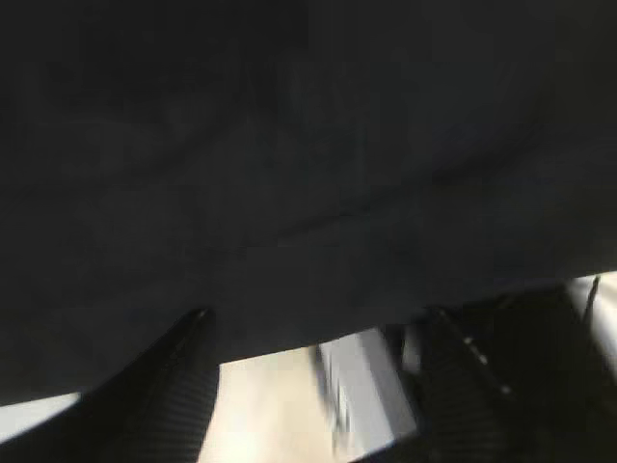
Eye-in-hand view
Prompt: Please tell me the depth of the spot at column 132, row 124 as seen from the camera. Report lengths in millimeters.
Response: Around 224 millimeters

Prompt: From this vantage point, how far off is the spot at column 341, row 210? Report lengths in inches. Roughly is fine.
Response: Around 10 inches

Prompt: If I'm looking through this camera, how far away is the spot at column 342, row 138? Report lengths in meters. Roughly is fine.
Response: Around 0.23 meters

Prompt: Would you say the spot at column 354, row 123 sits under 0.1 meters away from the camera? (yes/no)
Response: No

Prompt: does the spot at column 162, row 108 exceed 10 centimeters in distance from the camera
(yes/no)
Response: Yes

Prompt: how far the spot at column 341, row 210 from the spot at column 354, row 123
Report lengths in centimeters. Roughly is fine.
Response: Around 5 centimeters

